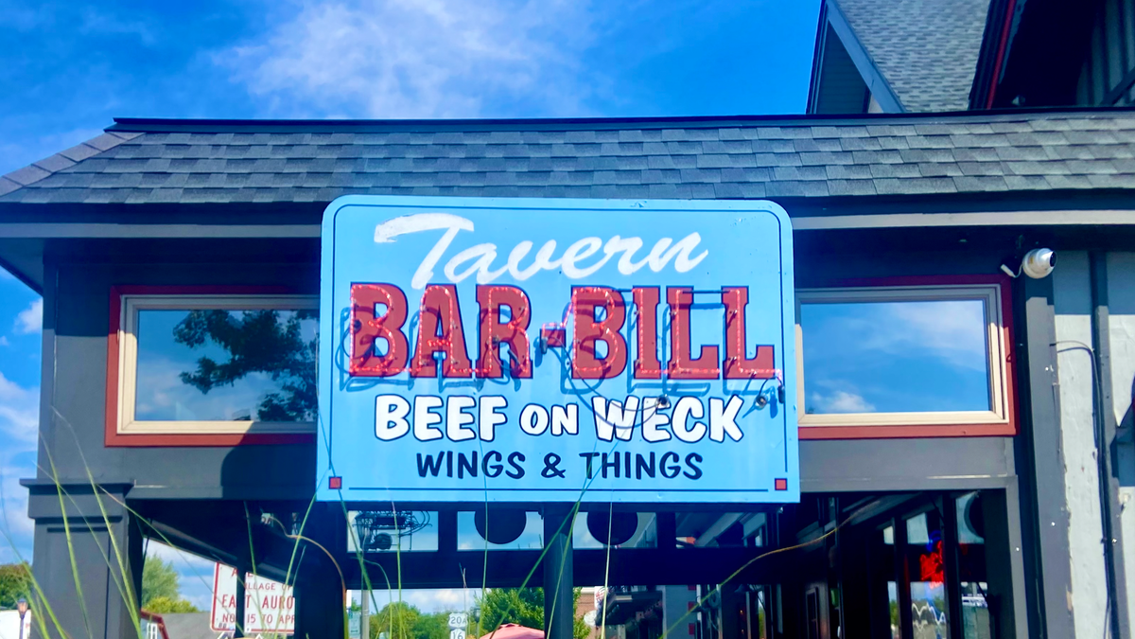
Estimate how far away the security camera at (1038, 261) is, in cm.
606.2
